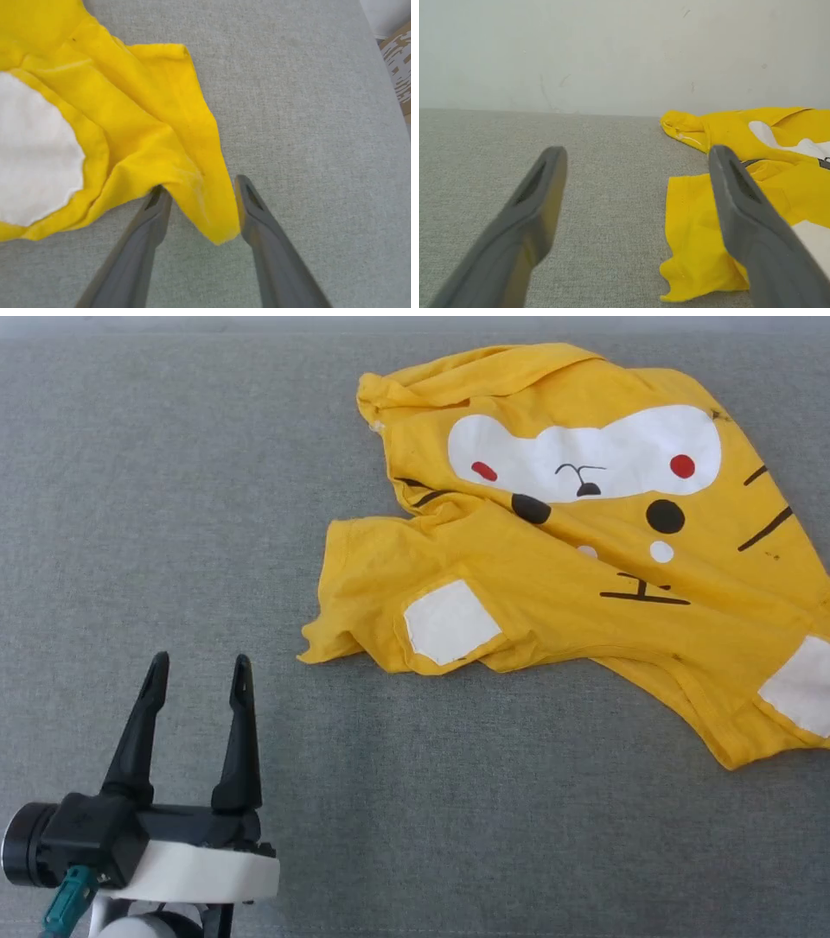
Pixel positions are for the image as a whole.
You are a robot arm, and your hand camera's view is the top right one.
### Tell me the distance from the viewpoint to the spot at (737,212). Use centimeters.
7.7 cm.

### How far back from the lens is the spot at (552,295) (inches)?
9.2 in.

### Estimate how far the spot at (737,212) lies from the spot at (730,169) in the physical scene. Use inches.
0.6 in.

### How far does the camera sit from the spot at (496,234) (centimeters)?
7.5 cm.

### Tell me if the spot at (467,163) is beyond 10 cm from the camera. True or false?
True.

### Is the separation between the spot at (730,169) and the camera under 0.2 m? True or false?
True.

